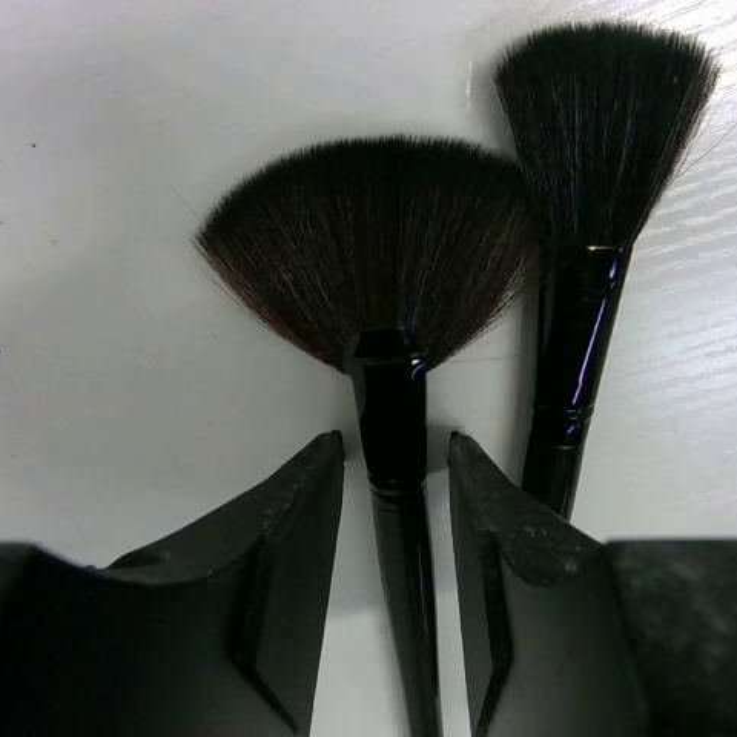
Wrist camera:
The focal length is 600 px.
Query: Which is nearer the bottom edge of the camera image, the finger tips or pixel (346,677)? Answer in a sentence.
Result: Pixel (346,677) is nearer the bottom of the camera image than the finger tips.
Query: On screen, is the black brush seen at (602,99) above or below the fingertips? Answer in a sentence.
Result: The black brush seen at (602,99) appears above the fingertips in the picture.
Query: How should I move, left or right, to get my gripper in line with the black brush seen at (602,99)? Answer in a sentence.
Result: With respect to the fingers, the black brush seen at (602,99) is located on the right.
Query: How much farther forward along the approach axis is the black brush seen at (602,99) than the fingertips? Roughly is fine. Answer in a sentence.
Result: The along-axis distance from the fingertips to the black brush seen at (602,99) works out to 3 centimeters.
